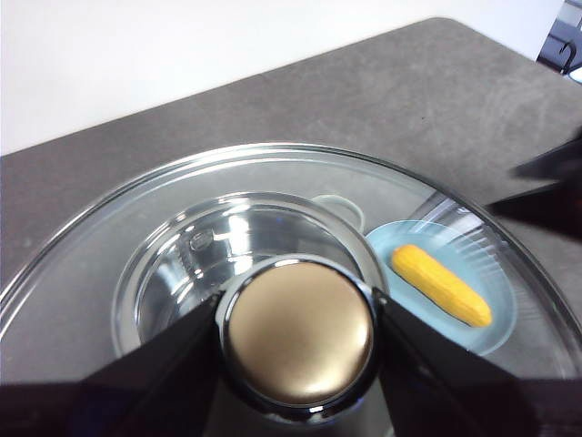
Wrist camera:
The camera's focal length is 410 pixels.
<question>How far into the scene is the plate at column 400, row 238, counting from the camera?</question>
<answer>Approximately 569 mm.</answer>
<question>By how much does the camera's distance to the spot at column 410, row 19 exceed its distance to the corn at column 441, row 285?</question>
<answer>The gap is 515 mm.</answer>
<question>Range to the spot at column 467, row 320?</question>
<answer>The spot at column 467, row 320 sits about 482 mm away.</answer>
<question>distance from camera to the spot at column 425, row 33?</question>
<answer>Estimated at 983 mm.</answer>
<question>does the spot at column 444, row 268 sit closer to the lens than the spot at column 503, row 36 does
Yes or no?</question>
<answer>Yes.</answer>
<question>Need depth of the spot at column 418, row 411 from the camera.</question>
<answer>That's 90 mm.</answer>
